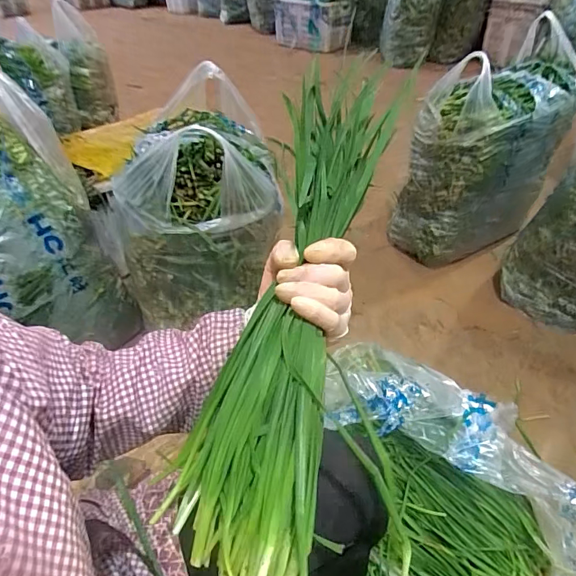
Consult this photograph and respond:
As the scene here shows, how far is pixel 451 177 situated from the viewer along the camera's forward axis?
1397mm

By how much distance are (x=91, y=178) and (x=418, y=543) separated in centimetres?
131.3

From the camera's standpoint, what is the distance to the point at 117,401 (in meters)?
0.369

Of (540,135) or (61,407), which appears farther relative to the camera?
(540,135)

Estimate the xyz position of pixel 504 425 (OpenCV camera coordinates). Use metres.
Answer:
(0.387, 0.247, 0.737)

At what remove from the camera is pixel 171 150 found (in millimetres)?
821

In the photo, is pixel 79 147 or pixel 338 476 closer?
pixel 338 476

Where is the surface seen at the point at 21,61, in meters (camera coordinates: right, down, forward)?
(-1.034, -0.866, 1.792)

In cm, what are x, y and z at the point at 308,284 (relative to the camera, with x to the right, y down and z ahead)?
(1.7, -0.1, 35.5)

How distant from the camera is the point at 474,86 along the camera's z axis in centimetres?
128.0

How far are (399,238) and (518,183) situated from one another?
17.05 inches

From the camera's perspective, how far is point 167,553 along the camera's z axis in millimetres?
394

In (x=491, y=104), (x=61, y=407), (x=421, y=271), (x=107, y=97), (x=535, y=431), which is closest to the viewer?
(x=61, y=407)

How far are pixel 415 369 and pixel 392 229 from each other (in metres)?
0.860

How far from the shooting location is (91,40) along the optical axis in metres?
2.205

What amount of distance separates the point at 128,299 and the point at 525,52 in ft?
4.999

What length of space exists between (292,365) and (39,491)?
0.185 metres

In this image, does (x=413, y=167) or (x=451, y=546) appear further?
(x=413, y=167)

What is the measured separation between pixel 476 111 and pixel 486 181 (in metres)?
0.228

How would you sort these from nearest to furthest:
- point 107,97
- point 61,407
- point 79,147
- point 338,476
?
point 61,407
point 338,476
point 79,147
point 107,97

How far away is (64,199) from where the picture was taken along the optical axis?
982 millimetres

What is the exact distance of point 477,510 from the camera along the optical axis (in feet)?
2.423

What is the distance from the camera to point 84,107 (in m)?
2.227
